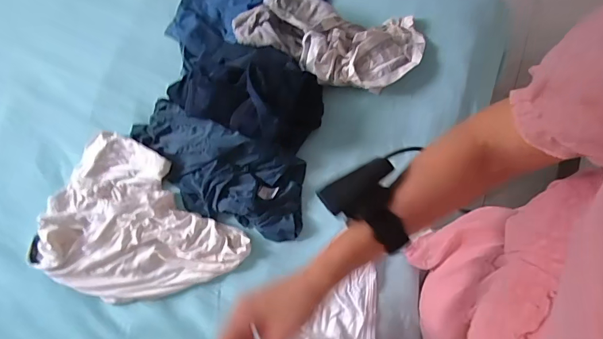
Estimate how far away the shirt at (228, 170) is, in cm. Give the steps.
Edge pixels: (130, 134), (301, 209)
Actual size ≈ 32.4 cm
Size in pixels = √((301 - 130)² + (209 - 134)²) = 187 px
Focal length ≈ 410 px
Distance = focal length · actual size / size in pixels = 410 · 32.4 / 187 = 71.0 cm
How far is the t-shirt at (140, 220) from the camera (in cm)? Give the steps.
Edge pixels: (83, 150), (240, 264)
Actual size ≈ 32.8 cm
Size in pixels = √((240 - 83)² + (264 - 150)²) = 194 px
Distance = focal length · actual size / size in pixels = 410 · 32.8 / 194 = 69.3 cm
